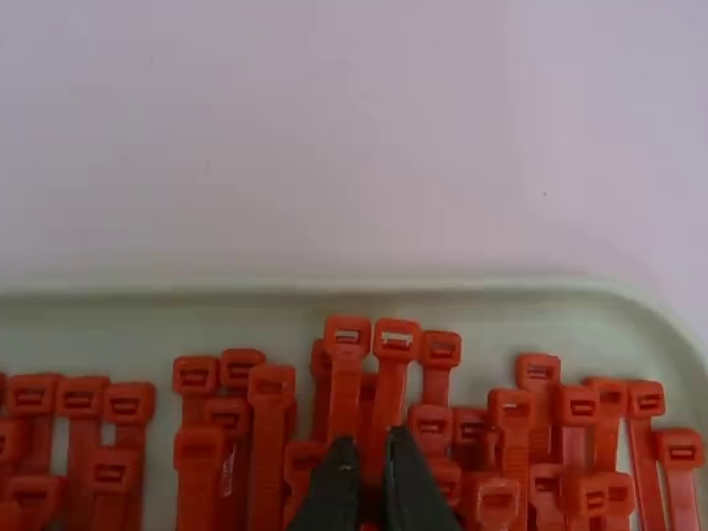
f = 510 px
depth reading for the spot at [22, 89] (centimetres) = 12.8
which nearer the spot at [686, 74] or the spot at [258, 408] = spot at [258, 408]
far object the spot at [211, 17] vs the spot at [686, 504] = spot at [211, 17]
